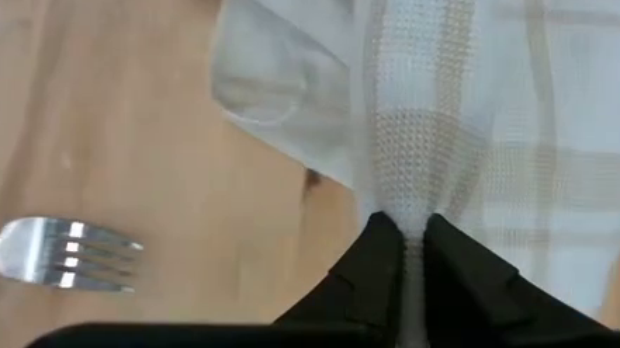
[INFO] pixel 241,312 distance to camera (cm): 20.8
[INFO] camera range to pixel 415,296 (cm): 9.4
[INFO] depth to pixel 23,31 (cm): 21.7
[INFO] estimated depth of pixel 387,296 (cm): 6.6
